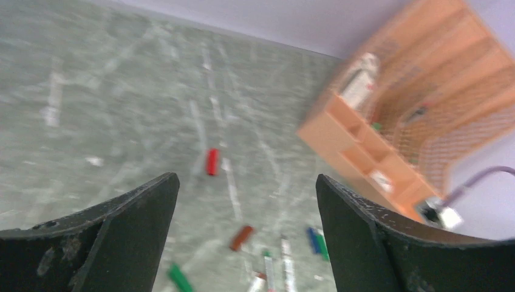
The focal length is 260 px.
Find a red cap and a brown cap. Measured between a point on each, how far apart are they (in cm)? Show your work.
Red cap: at (211, 162), depth ≈ 39.6 cm
Brown cap: at (242, 238), depth ≈ 37.0 cm
Difference across the image ≈ 11.6 cm
Depth difference = 39.6 - 37.0 = 2.6 cm
Total distance = √(difference across the image² + depth difference²) = √(11.6² + 2.6²) = 11.9 cm
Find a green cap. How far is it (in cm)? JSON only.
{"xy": [181, 278], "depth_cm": 31.2}
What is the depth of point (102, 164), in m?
0.327
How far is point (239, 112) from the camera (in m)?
0.473
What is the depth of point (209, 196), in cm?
38.0
